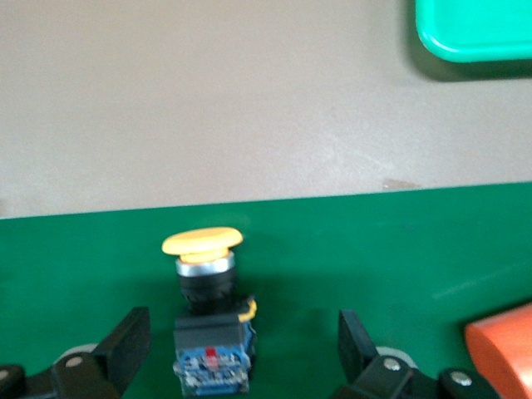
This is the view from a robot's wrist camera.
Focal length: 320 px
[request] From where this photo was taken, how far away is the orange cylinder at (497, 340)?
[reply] 0.142 m.
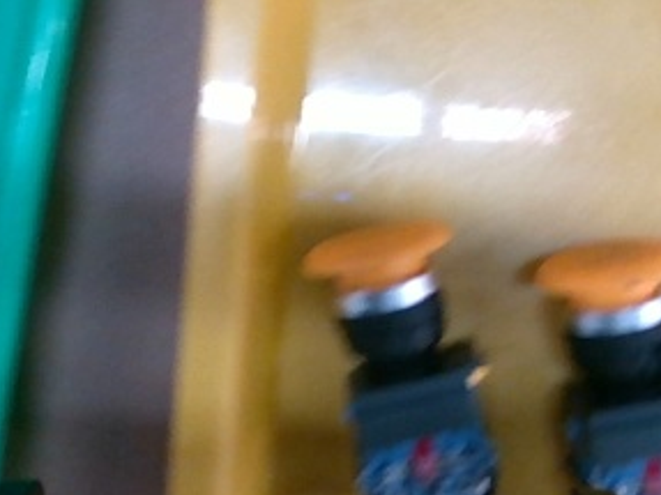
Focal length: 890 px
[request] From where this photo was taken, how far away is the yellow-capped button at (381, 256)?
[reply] 0.230 m.
